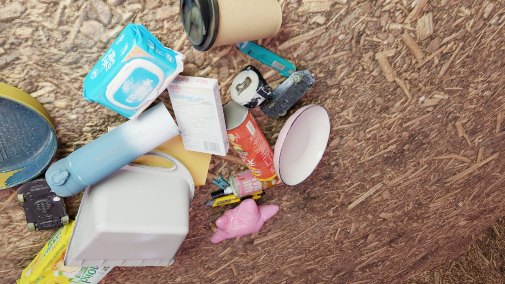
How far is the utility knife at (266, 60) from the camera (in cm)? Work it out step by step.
Edge pixels: (239, 42), (292, 73)
Physical span across the view: about 11.0 cm
Span in pixels = sqrt((292 - 239)^2 + (73 - 42)^2) = 61 px
Focal length: about 360 px
Depth = focal length * physical span / span in pixels = 360 * 11.0 / 61 = 64.9 cm
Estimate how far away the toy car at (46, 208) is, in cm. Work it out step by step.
Edge pixels: (33, 180), (50, 229)
Physical span across the view: about 9.5 cm
Span in pixels = sqrt((50 - 33)^2 + (229 - 180)^2) = 52 px
Depth = focal length * physical span / span in pixels = 360 * 9.5 / 52 = 65.8 cm
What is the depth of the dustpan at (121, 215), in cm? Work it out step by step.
Edge pixels: (78, 209), (189, 209)
Physical span across the view: about 22.1 cm
Span in pixels = 189 - 78 = 111 px
Depth = focal length * physical span / span in pixels = 360 * 22.1 / 111 = 71.7 cm
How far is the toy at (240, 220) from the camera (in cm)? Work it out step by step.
Edge pixels: (211, 242), (273, 204)
Physical span across the view: about 19.3 cm
Span in pixels = sqrt((273 - 211)^2 + (242 - 204)^2) = 73 px
Depth = focal length * physical span / span in pixels = 360 * 19.3 / 73 = 95.2 cm
